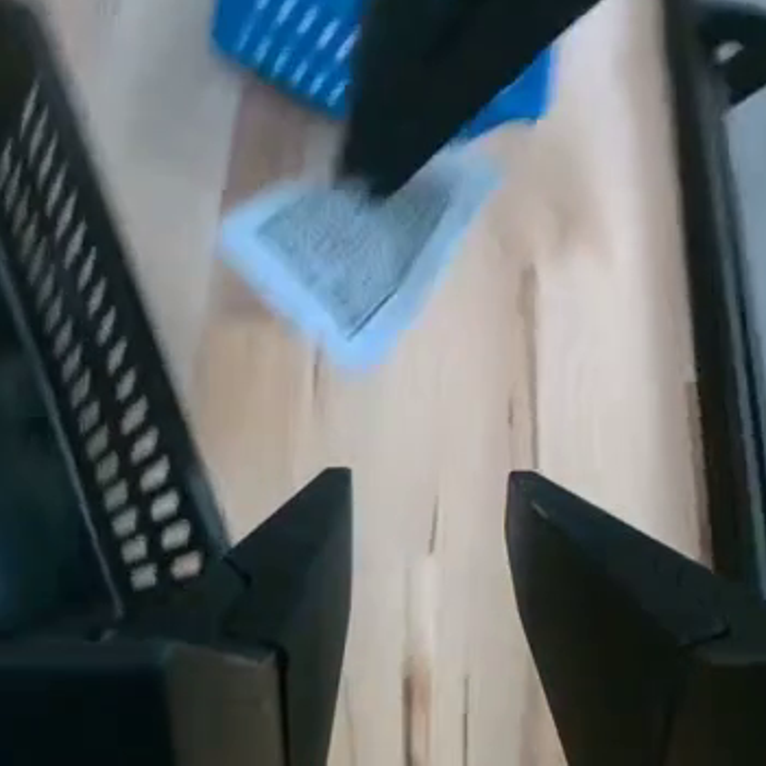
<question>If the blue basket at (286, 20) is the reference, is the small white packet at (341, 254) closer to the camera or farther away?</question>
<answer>closer</answer>
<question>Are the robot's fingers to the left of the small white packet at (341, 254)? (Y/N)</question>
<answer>N</answer>
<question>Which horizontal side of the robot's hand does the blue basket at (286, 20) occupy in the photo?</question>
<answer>left</answer>
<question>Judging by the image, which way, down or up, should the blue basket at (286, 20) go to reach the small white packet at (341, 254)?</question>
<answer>down</answer>
